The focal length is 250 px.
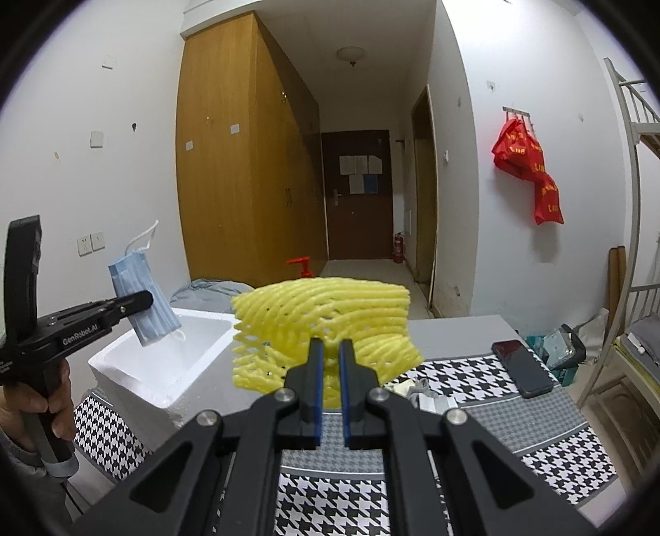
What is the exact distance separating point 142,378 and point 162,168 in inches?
60.39

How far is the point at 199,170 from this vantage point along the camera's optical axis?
1.36 m

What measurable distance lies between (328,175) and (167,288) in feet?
9.83

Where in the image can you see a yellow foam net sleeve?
[326, 325]

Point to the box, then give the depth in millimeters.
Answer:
(165, 370), 316 millimeters

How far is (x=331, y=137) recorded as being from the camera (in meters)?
3.44

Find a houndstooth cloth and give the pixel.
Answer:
(453, 383)

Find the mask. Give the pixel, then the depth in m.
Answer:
(159, 317), 0.209 m

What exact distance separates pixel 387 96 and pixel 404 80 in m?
0.68

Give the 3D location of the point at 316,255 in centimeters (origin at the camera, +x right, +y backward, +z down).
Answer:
(-17.9, -320.8, -31.5)

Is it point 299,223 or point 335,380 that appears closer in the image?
point 335,380

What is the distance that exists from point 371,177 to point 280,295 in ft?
12.58

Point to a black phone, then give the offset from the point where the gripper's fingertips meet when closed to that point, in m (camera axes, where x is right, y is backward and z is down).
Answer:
[522, 367], offset (0.354, -0.219, 0.124)

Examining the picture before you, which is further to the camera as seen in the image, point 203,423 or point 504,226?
point 504,226

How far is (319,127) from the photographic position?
3.39 m

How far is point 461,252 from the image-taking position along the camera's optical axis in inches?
56.64

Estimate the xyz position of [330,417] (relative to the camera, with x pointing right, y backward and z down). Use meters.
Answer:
(-0.001, -0.334, 0.202)

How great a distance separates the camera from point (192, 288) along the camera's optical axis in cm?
155.1

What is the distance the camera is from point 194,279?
1.64 metres

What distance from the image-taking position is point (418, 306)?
2.30m

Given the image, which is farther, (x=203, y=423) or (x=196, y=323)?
(x=196, y=323)

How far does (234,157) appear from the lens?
131.7 cm
